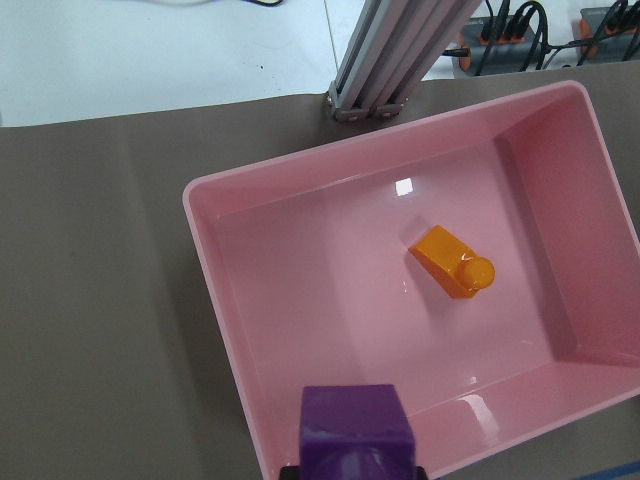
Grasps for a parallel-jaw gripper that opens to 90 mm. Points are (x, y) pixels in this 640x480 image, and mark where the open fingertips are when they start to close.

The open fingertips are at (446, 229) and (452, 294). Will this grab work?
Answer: No

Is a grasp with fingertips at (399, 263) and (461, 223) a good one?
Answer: Yes

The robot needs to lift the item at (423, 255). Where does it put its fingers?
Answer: [[427, 283], [471, 240]]

